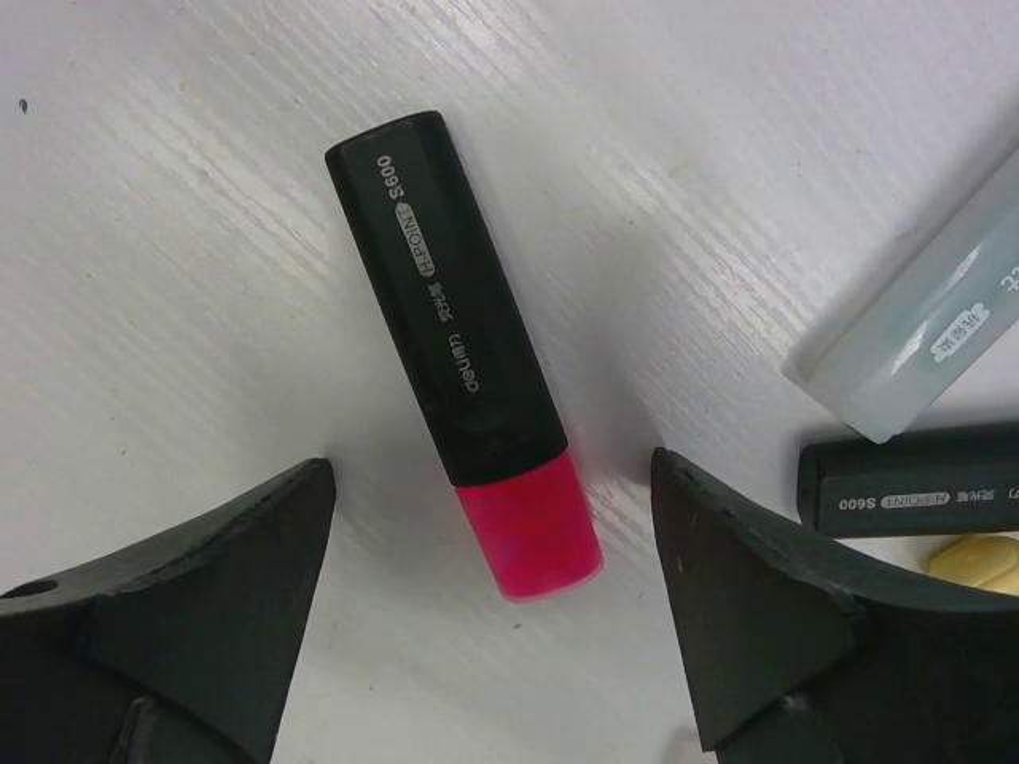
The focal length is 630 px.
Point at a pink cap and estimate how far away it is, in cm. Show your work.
Pixel: (529, 534)
Opposite edges: (481, 548), (589, 511)
Size in pixels = √((589 - 481)² + (548 - 511)²) = 114 px
Actual size ≈ 2.6 cm
Depth = focal length × actual size / size in pixels = 630 × 2.6 / 114 = 14.4 cm
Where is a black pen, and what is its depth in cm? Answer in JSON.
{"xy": [438, 304], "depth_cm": 12.3}
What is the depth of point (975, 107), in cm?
12.2
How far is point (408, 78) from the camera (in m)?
0.120
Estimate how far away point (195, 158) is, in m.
0.125
